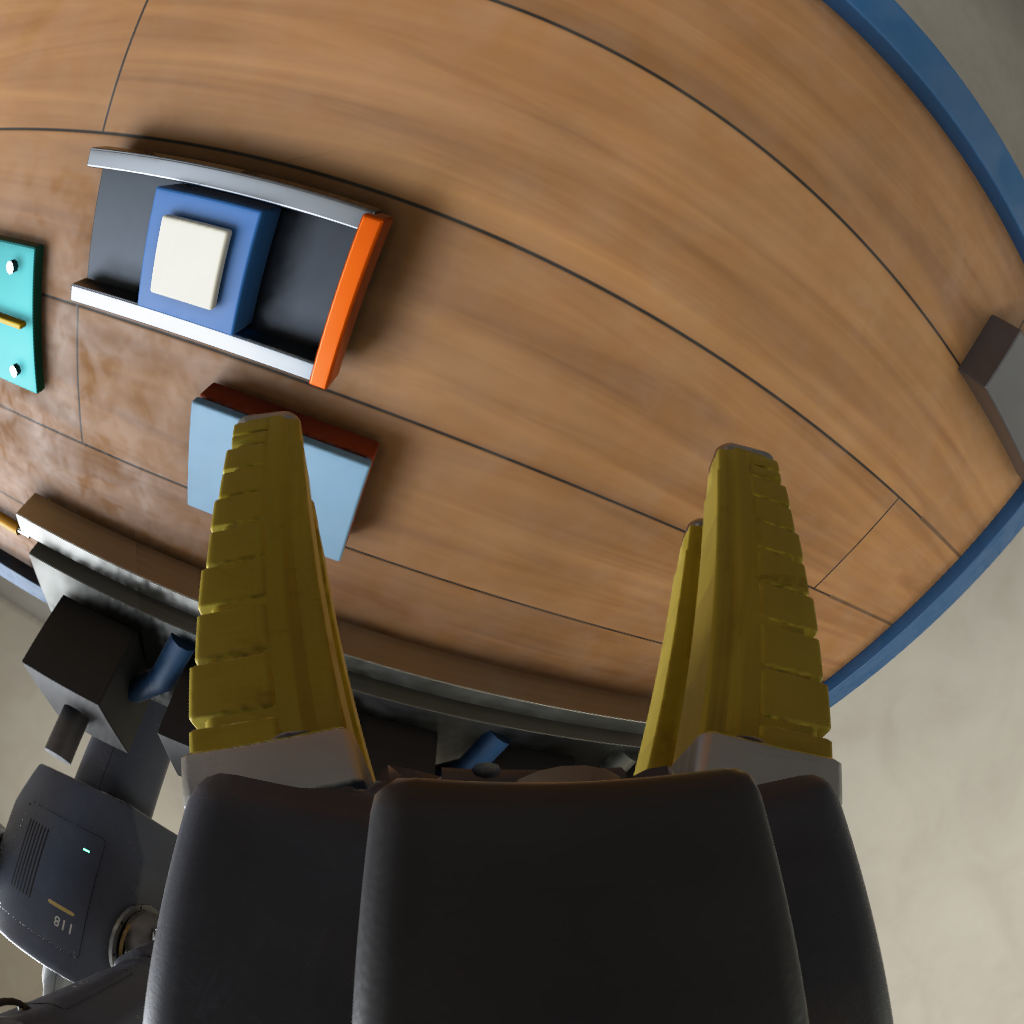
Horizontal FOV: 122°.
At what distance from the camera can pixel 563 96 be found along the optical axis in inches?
7.82

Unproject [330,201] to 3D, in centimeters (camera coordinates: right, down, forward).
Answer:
(-9.9, -16.9, 21.0)

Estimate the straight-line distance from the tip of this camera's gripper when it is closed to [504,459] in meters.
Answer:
0.21

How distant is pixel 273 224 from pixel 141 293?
99 millimetres

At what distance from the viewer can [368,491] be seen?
36.7 centimetres

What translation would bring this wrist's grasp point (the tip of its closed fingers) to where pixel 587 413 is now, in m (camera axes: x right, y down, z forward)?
(0.054, -0.060, 0.182)

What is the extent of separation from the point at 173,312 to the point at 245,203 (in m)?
0.08

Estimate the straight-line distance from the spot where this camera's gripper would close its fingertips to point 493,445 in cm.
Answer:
20.2

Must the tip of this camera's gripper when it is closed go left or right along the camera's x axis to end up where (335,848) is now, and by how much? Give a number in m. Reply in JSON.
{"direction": "left", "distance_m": 0.018}

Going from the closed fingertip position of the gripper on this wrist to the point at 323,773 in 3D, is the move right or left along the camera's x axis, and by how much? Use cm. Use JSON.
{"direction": "left", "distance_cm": 2.2}

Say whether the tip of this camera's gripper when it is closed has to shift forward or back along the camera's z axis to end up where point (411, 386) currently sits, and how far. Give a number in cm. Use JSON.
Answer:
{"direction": "forward", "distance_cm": 16.7}

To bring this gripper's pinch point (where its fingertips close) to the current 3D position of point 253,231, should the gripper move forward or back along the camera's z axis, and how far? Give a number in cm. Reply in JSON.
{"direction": "forward", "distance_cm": 6.0}

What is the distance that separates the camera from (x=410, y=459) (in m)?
0.35

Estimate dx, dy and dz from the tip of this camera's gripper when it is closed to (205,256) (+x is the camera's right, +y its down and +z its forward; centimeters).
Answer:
(-17.2, -13.5, 5.9)

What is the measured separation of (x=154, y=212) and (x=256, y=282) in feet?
0.28

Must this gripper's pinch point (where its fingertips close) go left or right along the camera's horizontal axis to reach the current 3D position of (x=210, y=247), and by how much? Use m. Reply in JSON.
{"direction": "left", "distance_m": 0.168}

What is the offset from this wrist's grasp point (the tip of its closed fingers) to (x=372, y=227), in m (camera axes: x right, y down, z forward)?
(-0.072, -0.141, 0.068)

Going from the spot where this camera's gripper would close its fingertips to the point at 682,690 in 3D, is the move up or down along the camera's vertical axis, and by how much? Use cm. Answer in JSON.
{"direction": "down", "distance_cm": 5.0}

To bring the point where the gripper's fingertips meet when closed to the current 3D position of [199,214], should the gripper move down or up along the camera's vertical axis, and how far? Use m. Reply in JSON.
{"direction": "up", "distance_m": 0.160}

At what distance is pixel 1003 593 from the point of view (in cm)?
122.4
